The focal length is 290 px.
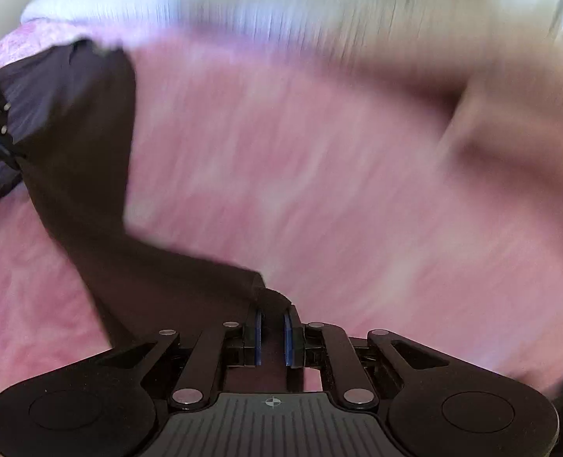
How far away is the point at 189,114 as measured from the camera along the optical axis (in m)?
0.368

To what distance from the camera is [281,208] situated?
1.017ft

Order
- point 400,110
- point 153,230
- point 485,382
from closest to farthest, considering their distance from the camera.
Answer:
point 485,382
point 153,230
point 400,110

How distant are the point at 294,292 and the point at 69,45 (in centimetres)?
75.7

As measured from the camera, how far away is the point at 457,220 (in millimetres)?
327

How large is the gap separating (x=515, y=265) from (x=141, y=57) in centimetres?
69.2

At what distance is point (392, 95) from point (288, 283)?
0.365m

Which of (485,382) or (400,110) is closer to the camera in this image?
(485,382)

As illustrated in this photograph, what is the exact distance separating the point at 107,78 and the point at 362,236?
46.7 cm

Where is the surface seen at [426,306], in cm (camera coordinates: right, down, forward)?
(15.3, 8.0, 27.4)

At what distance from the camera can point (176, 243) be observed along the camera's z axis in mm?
277

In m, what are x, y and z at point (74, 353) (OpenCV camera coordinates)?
(-0.192, 0.114, 0.205)

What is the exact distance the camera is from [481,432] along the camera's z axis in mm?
37

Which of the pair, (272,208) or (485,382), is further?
(272,208)

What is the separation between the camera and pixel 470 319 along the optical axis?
271 millimetres

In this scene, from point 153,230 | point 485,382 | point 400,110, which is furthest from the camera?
point 400,110

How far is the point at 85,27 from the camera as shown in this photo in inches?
20.84

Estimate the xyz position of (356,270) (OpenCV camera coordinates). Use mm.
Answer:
(75, 41, 286)

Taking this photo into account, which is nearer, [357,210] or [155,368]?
[155,368]

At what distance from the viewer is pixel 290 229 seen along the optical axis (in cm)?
29.9

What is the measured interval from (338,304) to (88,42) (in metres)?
0.738

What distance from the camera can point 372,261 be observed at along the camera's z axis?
29.3 centimetres

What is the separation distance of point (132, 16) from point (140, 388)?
2.370ft
